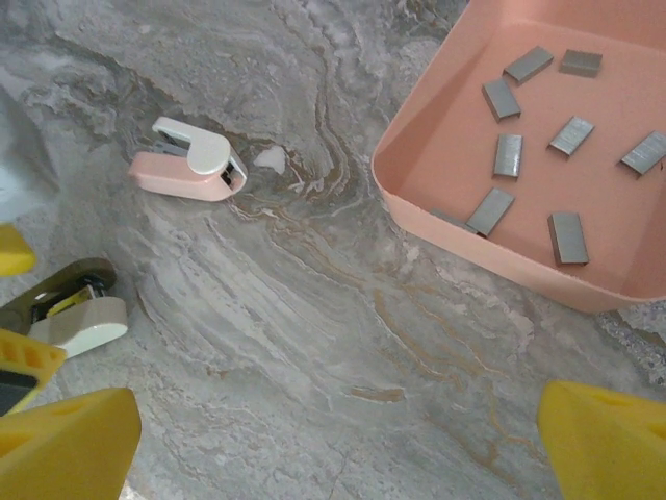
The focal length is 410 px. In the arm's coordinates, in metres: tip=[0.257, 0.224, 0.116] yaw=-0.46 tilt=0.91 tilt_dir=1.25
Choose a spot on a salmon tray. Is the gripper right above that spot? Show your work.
Salmon tray: at (458, 234)
Where the gripper would land: (378, 424)
Offset right in the picture ≈ 0.041 m
Offset up in the picture ≈ 0.072 m
Picture right, in the arm's axes = (cos(yaw), sin(yaw)) = (cos(-0.46), sin(-0.46)) = (0.896, -0.444)
Picture up, in the arm's axes = (-sin(yaw), cos(yaw)) = (0.444, 0.896)
Move = offset right × picture right + offset up × picture up = 0.041 × (0.896, -0.444) + 0.072 × (0.444, 0.896) = (0.069, 0.046) m
Goal = tip + move = (0.257, 0.224) + (0.069, 0.046) = (0.326, 0.270) m
Distance to move = √(0.069² + 0.046²) = 0.083 m
Lined up (within 0.02 m)? 0.083 ≥ 0.02, so no
